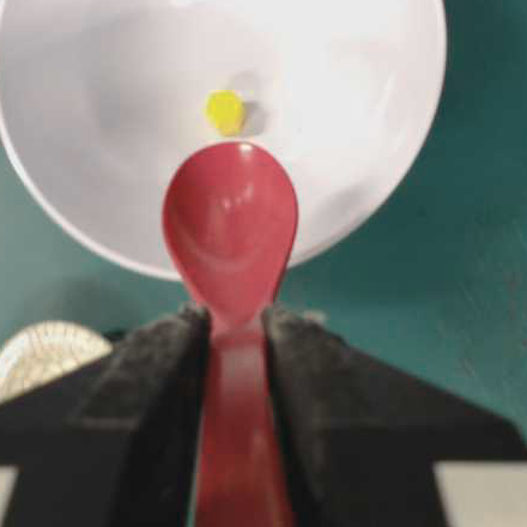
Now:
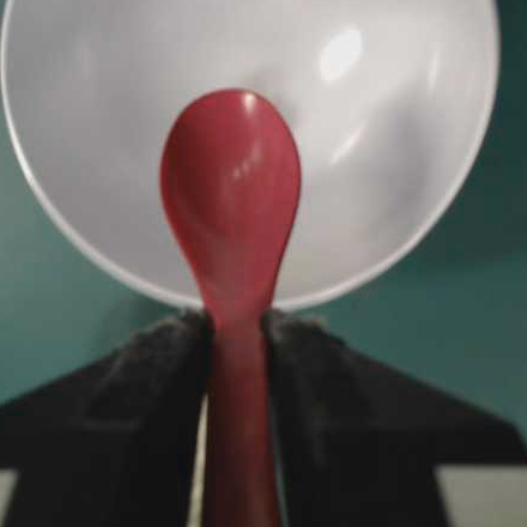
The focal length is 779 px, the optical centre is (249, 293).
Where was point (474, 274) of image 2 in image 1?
[388, 312]
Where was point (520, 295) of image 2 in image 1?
[427, 337]
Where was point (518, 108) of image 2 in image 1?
[445, 166]
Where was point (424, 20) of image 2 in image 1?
[376, 63]
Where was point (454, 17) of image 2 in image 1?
[403, 57]
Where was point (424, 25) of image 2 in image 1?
[376, 67]
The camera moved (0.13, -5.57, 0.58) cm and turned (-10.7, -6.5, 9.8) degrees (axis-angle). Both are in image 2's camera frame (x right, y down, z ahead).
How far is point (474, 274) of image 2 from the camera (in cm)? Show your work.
Same point in image 1: (388, 312)
Lens distortion: small
With the camera's turn undone = (388, 312) rotated by (10.7, 6.5, -9.8) degrees = (473, 131)
Disparity in y = 131 - 274 = -143 px
Pixels from centre = 131 - 293 = -162 px
Depth = (focal length * move down - pixels from centre * move ahead) / disparity = (779 * (-5.57) - (-162) * 0.58) / (-143) = (-4339.03 - (-93.96)) / (-143) = -4245.07 / (-143) = 29.7 cm
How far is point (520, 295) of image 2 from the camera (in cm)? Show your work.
Same point in image 1: (427, 337)
Lens distortion: small
With the camera's turn undone = (427, 337) rotated by (10.7, 6.5, -9.8) degrees = (518, 150)
Disparity in y = 150 - 295 = -145 px
Pixels from centre = 150 - 293 = -143 px
Depth = (focal length * move down - pixels from centre * move ahead) / disparity = (779 * (-5.57) - (-143) * 0.58) / (-145) = (-4339.03 - (-82.94)) / (-145) = -4256.09 / (-145) = 29.4 cm
